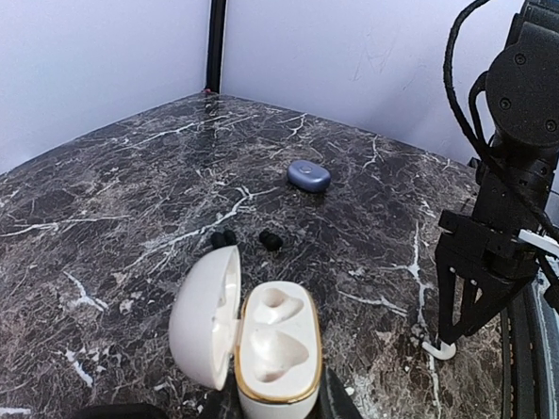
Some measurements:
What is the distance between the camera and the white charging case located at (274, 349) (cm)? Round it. 8
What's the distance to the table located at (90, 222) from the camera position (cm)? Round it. 33
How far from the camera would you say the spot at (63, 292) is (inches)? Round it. 10
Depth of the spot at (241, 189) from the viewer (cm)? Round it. 42
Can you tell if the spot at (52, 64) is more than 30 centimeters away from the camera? Yep
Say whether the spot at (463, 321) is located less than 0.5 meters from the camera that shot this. Yep
